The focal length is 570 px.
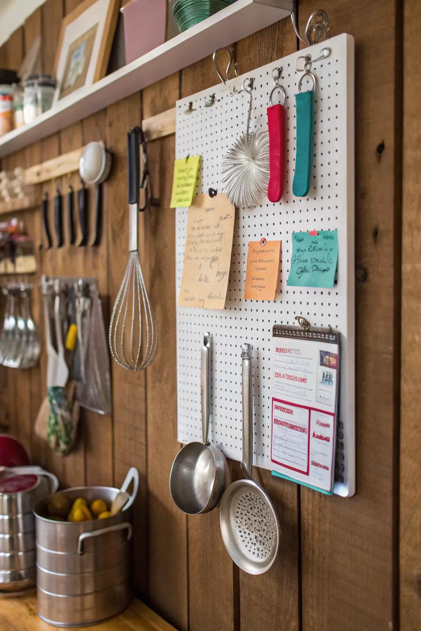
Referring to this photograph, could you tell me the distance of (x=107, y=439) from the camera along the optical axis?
1.51 meters

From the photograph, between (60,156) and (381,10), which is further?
(60,156)

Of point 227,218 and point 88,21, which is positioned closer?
point 227,218

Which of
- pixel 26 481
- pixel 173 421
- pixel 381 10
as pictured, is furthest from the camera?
pixel 26 481

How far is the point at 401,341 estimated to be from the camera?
806mm

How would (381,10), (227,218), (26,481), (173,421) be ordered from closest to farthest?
(381,10) → (227,218) → (173,421) → (26,481)

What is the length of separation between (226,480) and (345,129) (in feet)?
2.11

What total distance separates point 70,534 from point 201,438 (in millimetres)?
360

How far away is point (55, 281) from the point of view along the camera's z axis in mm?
1653

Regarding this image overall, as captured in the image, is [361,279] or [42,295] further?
[42,295]

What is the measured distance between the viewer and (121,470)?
145 centimetres

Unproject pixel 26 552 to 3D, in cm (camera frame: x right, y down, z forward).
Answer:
(-46, 60, 145)

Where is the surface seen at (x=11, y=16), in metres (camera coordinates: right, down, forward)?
(-0.67, -1.01, 1.94)

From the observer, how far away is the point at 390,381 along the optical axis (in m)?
0.81

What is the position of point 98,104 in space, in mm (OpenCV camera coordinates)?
(-281, -527, 1438)

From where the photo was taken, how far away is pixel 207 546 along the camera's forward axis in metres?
1.16

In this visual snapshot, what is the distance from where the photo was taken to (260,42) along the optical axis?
1.00 meters

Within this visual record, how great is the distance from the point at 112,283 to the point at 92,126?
1.40 ft

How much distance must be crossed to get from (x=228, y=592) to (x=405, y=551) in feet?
1.44

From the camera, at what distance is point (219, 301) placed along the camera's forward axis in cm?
106

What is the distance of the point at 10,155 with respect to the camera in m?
2.02

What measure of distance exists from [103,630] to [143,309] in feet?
2.30

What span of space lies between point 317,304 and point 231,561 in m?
0.55
